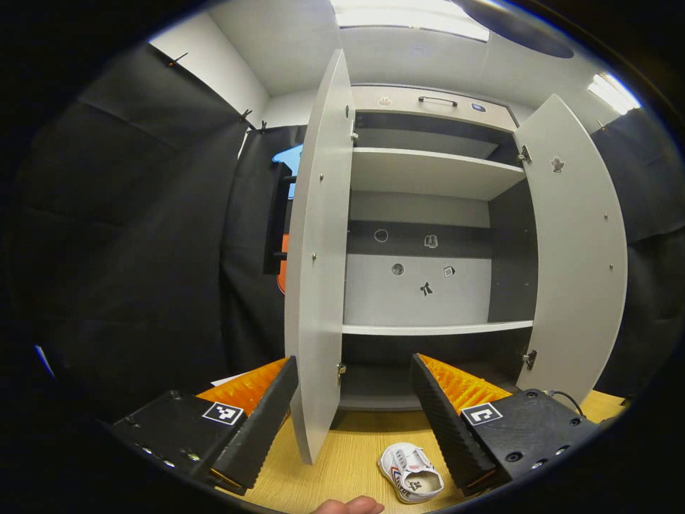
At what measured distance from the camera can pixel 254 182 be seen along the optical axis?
1.074 m

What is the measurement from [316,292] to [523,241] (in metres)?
0.617

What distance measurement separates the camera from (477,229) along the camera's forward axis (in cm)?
73.5

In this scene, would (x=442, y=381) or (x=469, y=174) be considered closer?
(x=442, y=381)

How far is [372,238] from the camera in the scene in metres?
0.791

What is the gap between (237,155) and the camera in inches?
40.16

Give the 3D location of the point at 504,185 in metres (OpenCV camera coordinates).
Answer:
(0.531, -0.274, 0.585)

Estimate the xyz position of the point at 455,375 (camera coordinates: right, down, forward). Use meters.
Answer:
(0.066, 0.081, 0.107)

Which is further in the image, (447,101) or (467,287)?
(467,287)

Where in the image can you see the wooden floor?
(342, 464)

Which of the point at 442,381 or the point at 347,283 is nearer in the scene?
the point at 442,381

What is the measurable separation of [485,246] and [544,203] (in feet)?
1.154

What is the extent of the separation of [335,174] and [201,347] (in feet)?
3.078

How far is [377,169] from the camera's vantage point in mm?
637

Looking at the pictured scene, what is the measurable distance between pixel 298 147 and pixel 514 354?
1456mm

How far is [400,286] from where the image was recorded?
0.770m

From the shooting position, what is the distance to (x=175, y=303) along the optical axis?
2.301 ft

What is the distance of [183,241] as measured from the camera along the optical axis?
761mm

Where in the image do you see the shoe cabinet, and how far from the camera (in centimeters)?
[432, 300], 75.1 centimeters
